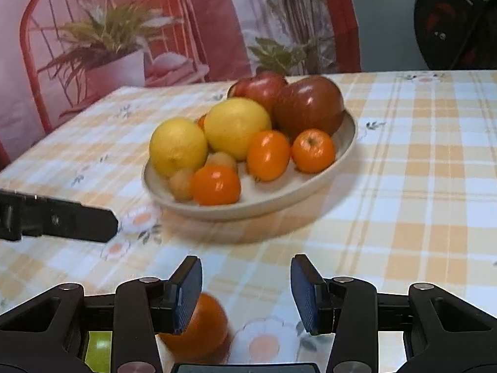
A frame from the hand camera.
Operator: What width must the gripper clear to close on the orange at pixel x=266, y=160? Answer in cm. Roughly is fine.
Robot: 3 centimeters
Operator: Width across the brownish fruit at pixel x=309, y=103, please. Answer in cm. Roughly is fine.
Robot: 6 centimeters
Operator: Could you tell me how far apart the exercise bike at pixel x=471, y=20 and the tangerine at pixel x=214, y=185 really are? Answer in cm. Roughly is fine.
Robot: 120 centimeters
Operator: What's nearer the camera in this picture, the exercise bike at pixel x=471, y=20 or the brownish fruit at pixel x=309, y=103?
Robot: the brownish fruit
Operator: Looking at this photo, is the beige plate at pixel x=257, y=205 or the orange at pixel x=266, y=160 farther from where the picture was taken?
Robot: the orange
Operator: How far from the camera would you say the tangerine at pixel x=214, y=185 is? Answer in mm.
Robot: 273 millimeters
